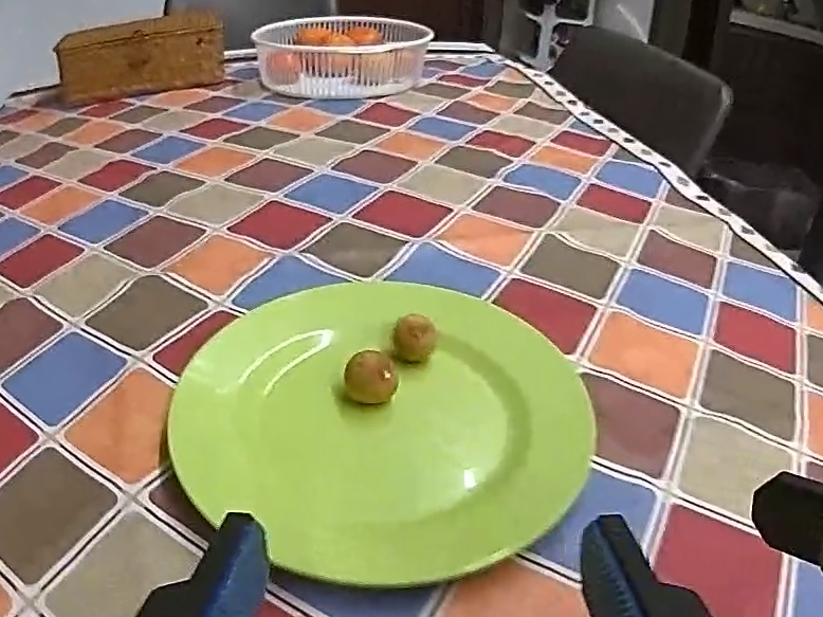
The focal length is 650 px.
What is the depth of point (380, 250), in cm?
49.2
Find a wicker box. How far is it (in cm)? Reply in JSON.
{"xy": [141, 55], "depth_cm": 79.9}
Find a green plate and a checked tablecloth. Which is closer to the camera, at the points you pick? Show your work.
Green plate: at (474, 489), depth ≈ 30.9 cm
Checked tablecloth: at (61, 404), depth ≈ 34.2 cm
Comparison: 30.9 < 34.2
Closer: green plate
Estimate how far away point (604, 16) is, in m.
1.972
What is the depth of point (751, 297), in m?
0.479
